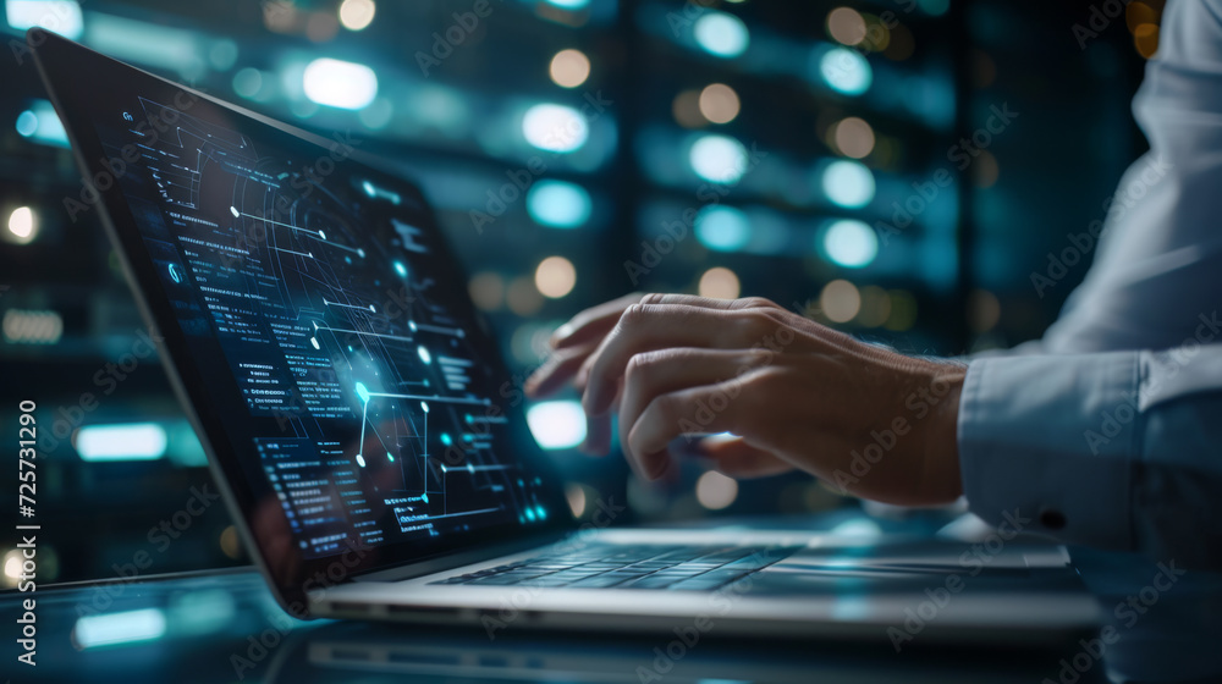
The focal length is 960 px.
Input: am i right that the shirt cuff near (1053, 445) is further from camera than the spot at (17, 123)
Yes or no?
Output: no
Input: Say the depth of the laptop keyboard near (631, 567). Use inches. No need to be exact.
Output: 12
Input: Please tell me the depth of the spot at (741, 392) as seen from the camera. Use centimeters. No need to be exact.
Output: 33
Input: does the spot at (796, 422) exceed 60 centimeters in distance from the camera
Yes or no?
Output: no
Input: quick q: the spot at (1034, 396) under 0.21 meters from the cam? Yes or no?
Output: no
